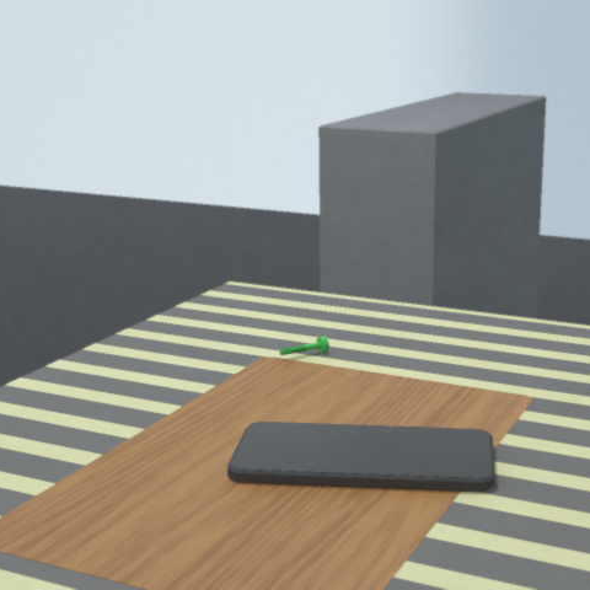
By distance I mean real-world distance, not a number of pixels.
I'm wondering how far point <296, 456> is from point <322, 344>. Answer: 20.3 cm
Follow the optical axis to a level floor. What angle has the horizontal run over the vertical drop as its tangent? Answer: 74°
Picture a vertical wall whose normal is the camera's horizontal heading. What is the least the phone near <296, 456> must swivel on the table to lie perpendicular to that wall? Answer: 81°
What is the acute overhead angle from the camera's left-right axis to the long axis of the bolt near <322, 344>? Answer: 28°
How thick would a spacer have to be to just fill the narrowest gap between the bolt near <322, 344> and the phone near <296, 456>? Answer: 13.3 cm
